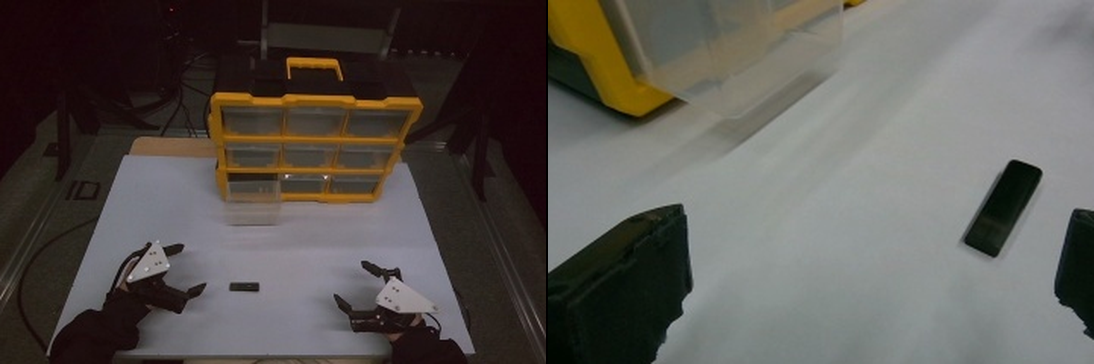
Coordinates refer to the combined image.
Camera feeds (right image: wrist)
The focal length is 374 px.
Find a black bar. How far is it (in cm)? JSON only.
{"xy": [1003, 208], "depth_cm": 17.9}
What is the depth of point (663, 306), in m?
0.08
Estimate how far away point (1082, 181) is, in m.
0.20
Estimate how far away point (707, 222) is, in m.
0.18
